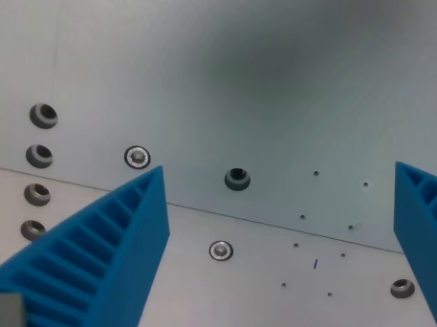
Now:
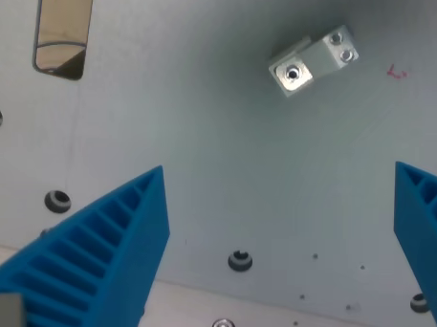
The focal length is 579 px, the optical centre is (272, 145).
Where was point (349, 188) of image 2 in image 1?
[351, 99]
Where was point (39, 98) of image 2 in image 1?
[21, 1]
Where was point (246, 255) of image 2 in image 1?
[244, 174]
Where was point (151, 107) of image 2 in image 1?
[140, 11]
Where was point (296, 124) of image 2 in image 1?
[295, 29]
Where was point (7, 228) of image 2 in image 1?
out of view
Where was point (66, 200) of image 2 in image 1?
[53, 116]
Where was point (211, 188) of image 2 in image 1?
[206, 101]
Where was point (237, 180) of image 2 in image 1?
[233, 91]
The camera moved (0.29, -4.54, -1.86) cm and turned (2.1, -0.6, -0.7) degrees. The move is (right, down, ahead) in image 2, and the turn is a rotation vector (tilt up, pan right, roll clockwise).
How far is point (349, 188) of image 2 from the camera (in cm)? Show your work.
Same point in image 1: (351, 99)
Lens distortion: small
Without the rotation = (351, 99) rotated by (-2.1, 0.6, 0.7) degrees = (357, 121)
Shift in y = 121 − 188 = -67 px
Pixels from centre = 121 − 145 = -24 px
Depth = (focal length × move down − pixels from centre × move ahead) / shift = (579 × (-4.54) − (-24) × (-1.86)) / (-67) = (-2628.66 − 44.64) / (-67) = -2673.3 / (-67) = 39.9 cm
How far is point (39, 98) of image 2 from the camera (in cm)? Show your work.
Same point in image 1: (21, 1)
Lens distortion: small
Without the rotation = (21, 1) rotated by (-2.1, 0.6, 0.7) degrees = (32, 21)
Shift in y = 21 − 98 = -77 px
Pixels from centre = 21 − 145 = -124 px
Depth = (focal length × move down − pixels from centre × move ahead) / shift = (579 × (-4.54) − (-124) × (-1.86)) / (-77) = (-2628.66 − 230.64) / (-77) = -2859.3 / (-77) = 37.1 cm
